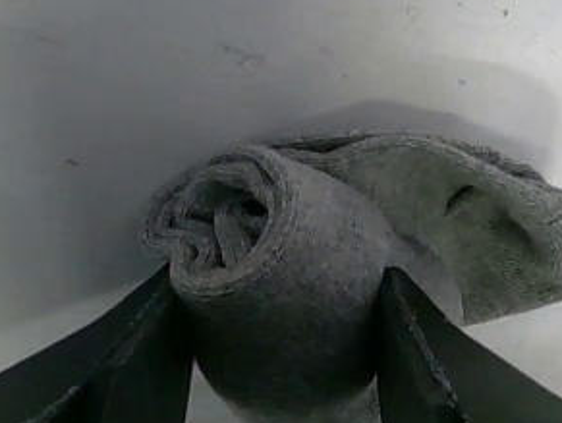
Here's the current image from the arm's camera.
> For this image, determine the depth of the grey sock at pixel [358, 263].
Roughly 135 mm
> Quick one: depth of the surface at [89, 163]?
Roughly 136 mm
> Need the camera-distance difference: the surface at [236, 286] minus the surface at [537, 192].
Roughly -32 mm
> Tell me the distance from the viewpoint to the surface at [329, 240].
Roughly 130 mm
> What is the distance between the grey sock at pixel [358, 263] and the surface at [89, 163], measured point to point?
Roughly 51 mm
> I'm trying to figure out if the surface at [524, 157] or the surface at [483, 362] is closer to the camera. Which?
The surface at [483, 362]
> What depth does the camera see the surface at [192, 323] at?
Roughly 133 mm
